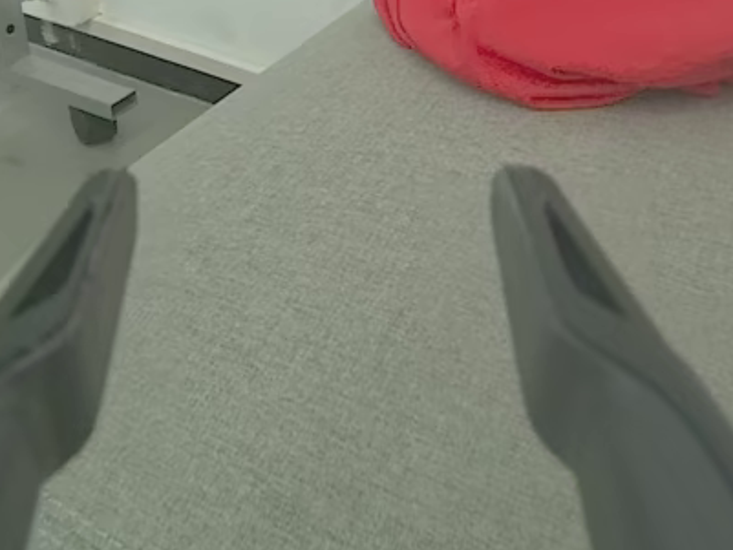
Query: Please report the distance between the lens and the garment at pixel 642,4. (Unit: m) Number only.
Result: 0.372
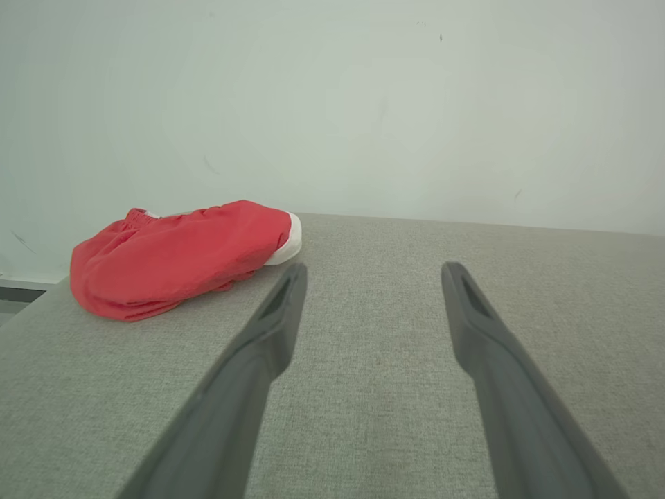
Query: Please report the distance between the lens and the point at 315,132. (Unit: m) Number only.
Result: 0.615
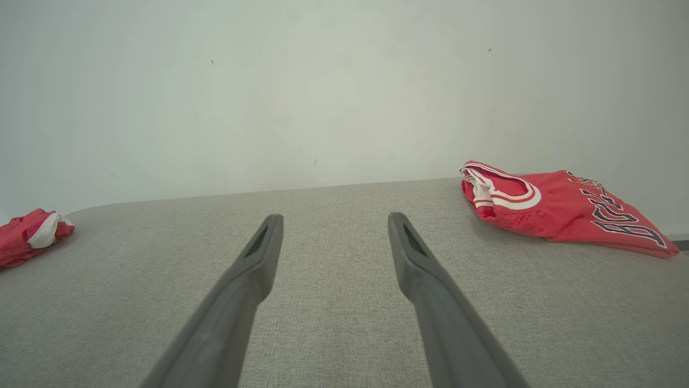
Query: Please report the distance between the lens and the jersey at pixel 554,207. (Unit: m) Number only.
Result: 0.295
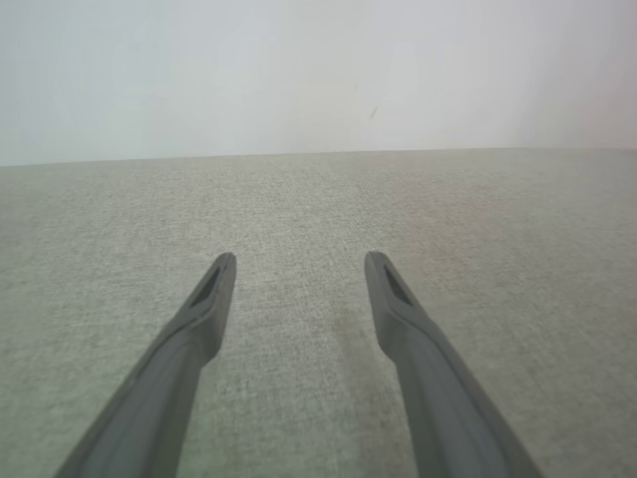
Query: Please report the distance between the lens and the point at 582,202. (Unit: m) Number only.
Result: 0.234
